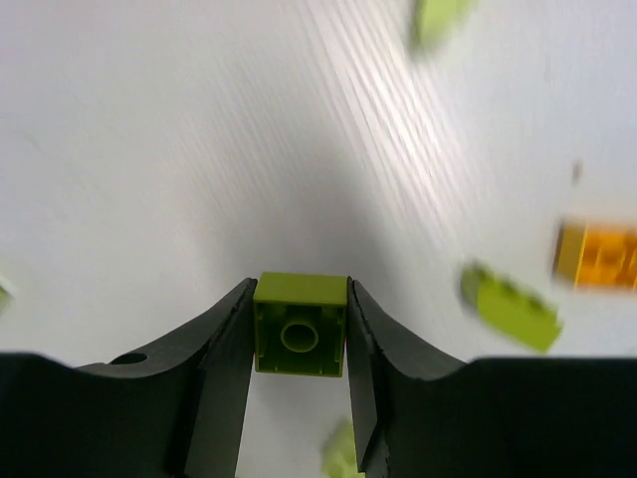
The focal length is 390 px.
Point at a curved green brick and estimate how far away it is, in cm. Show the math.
Position in the image: (512, 309)
Edge pixels: (497, 327), (518, 289)
Span in the image = sqrt((518 - 497)**2 + (327 - 289)**2) = 43 px
Real span ~ 2.2 cm
Depth = focal length * real span / span in the image = 390 * 2.2 / 43 = 20.0 cm
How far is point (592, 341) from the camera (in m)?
0.222
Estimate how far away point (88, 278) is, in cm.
24.8
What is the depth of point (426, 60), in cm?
20.0
